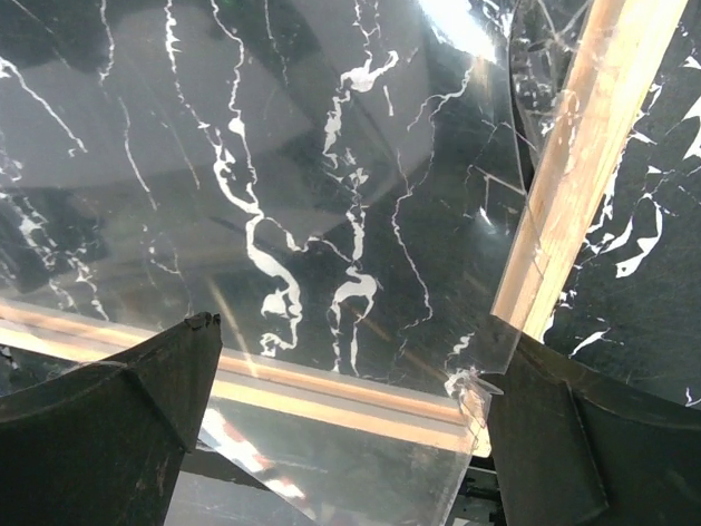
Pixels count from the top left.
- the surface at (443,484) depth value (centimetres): 32.1
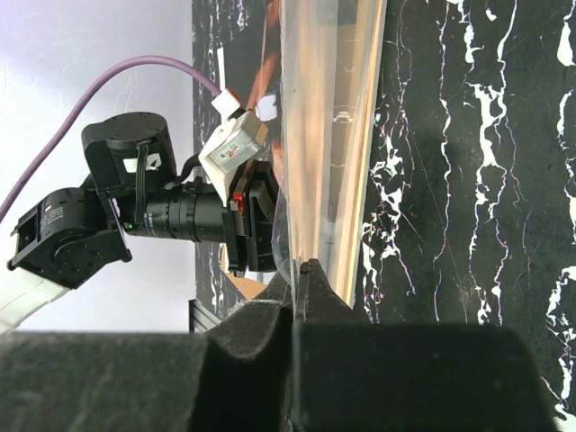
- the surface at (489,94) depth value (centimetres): 27.3
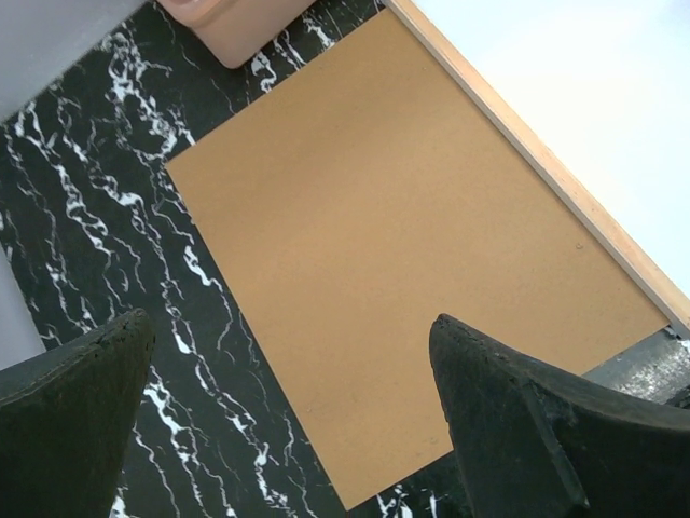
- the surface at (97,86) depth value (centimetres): 57.5
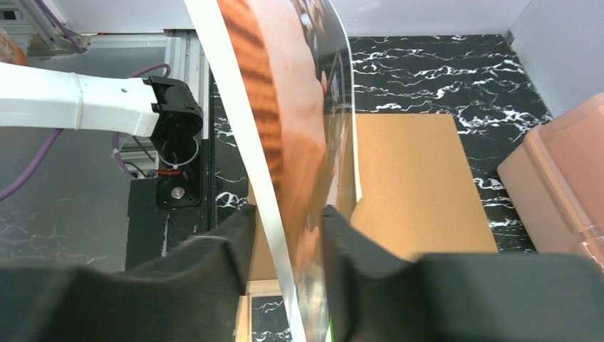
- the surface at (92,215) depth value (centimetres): 47.3
